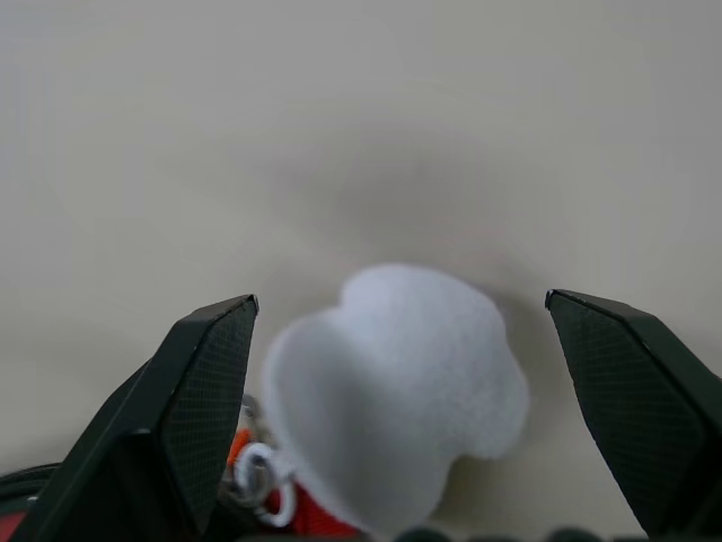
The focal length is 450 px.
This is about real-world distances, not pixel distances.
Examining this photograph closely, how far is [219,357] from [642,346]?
0.231ft

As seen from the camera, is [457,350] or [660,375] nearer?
[660,375]

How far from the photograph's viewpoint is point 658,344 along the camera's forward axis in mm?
70

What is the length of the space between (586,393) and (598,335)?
0.52 inches

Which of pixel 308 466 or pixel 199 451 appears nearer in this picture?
pixel 199 451

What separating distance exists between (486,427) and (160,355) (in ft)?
0.264

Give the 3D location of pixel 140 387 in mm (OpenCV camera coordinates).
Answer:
(-31, 17, 64)

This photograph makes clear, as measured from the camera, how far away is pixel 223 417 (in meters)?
0.080

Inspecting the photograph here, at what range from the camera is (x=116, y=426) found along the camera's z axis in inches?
2.32

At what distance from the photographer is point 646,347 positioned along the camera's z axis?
0.069m

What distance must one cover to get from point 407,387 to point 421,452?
1.6 centimetres

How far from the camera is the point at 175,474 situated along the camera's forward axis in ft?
0.202

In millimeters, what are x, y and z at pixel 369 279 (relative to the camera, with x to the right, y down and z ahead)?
(4, 3, 128)

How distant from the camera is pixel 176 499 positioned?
0.063 metres

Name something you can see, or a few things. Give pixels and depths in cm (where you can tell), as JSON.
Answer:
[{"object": "small white ring", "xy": [257, 468]}, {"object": "pompom", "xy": [396, 388], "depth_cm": 11.3}]

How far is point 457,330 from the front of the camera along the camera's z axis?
0.379 feet

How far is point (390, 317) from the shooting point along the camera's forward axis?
119 millimetres
